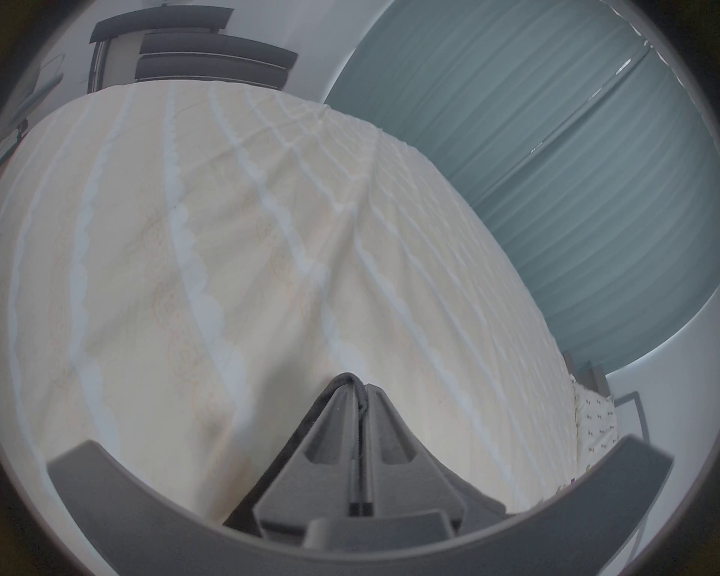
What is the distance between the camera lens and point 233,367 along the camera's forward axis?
0.085m

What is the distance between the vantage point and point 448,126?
101.4 centimetres

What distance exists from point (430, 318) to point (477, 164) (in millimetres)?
1316

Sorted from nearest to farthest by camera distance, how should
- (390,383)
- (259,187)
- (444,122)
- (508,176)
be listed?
1. (390,383)
2. (259,187)
3. (508,176)
4. (444,122)

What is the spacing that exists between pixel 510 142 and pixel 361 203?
4.331ft

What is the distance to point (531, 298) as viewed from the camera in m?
0.771

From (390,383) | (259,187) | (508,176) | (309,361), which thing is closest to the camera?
(309,361)

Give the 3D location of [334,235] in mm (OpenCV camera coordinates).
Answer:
(-22, -47, 171)

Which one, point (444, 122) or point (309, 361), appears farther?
point (444, 122)

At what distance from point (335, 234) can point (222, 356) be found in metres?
0.130

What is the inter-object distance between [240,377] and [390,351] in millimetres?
107

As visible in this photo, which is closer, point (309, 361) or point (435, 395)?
point (309, 361)

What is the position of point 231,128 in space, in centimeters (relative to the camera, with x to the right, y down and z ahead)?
(-16.4, -20.5, 17.7)

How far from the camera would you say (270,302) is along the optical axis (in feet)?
0.372

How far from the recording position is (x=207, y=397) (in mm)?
71

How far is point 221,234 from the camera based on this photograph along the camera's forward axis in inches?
4.56

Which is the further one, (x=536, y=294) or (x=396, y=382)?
(x=536, y=294)

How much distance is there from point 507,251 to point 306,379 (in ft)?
4.655

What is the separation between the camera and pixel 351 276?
16.4 cm

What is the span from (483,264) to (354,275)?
0.412 meters

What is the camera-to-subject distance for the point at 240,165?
15.5 centimetres

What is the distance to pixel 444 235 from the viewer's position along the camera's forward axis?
358 millimetres

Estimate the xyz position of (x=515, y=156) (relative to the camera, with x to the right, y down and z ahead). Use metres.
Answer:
(0.924, -0.780, 0.816)
